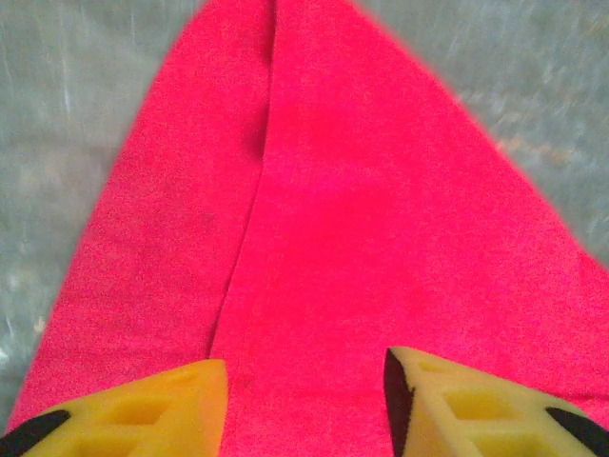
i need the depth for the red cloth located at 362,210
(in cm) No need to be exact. 20 cm
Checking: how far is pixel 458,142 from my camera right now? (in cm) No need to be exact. 22 cm
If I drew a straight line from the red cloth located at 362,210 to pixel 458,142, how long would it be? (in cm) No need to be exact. 8 cm
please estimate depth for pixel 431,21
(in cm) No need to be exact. 20 cm
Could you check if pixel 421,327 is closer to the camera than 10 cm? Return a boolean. False
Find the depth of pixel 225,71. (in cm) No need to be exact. 17 cm
